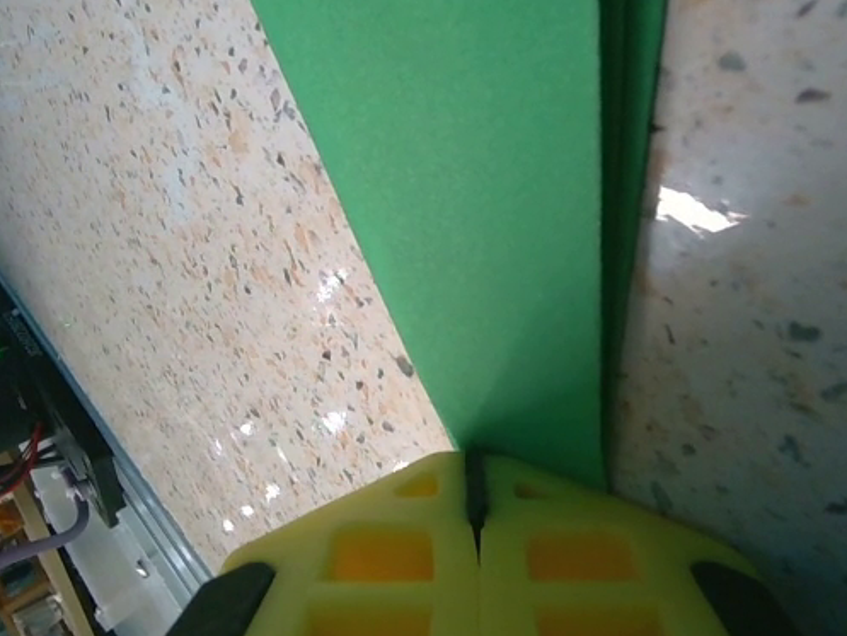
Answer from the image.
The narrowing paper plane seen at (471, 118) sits 6.8 cm from the camera.
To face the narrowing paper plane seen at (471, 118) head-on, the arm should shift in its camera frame up.
